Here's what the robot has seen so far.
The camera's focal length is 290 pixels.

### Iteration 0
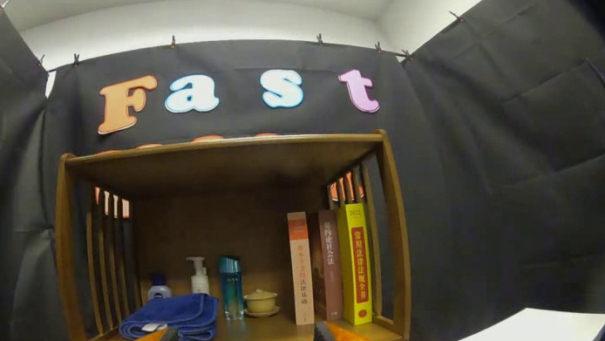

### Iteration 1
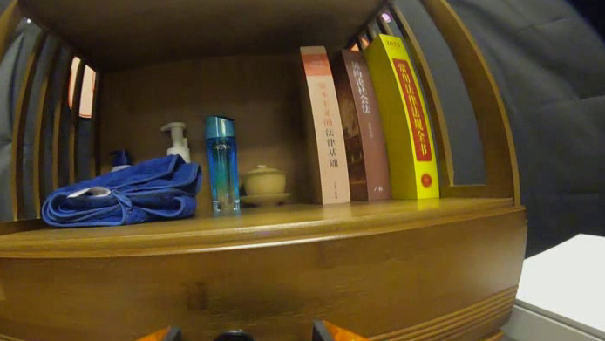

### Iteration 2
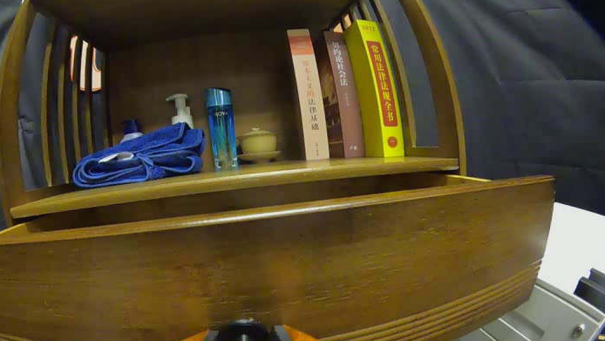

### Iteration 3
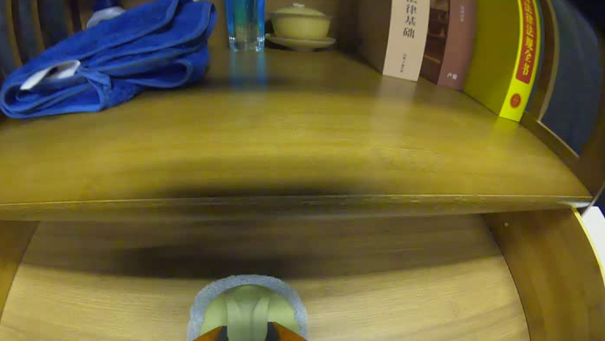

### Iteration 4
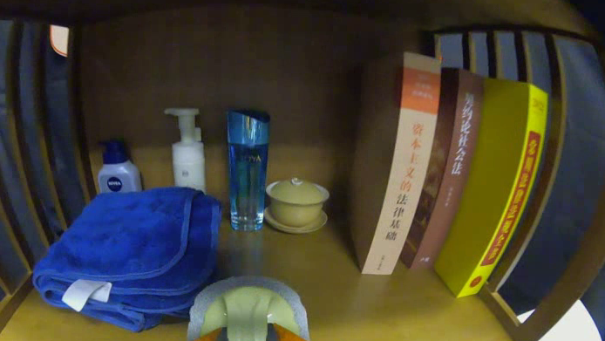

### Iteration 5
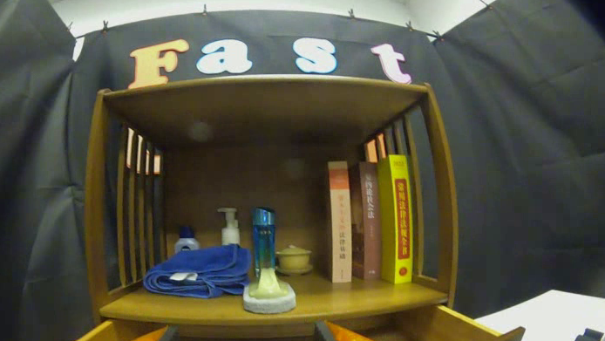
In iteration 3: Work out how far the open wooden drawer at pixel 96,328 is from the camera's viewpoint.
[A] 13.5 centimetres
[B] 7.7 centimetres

A

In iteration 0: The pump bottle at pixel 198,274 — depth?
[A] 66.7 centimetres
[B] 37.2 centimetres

A

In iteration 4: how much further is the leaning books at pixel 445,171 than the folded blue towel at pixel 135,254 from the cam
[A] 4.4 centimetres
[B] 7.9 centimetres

B

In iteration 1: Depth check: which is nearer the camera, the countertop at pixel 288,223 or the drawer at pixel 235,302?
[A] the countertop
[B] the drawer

B

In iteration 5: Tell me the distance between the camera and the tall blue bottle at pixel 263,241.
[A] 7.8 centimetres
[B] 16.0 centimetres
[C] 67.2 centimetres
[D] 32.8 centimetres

C

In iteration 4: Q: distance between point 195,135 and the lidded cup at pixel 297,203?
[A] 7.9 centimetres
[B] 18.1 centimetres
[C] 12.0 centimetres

B

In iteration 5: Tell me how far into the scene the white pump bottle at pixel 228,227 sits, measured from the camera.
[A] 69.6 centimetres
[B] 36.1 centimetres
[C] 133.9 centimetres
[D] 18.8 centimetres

A

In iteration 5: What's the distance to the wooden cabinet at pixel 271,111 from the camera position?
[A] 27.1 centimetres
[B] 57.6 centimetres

B

